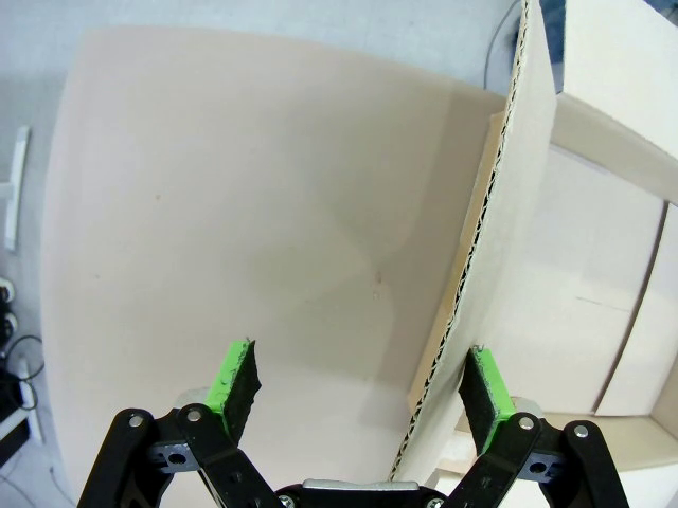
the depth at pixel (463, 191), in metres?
0.294m

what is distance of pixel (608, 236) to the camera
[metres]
0.297m

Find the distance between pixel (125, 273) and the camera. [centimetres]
30.3cm

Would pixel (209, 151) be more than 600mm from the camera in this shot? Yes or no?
no

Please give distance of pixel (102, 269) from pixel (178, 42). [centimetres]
21.0cm

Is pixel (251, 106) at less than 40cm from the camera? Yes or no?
yes

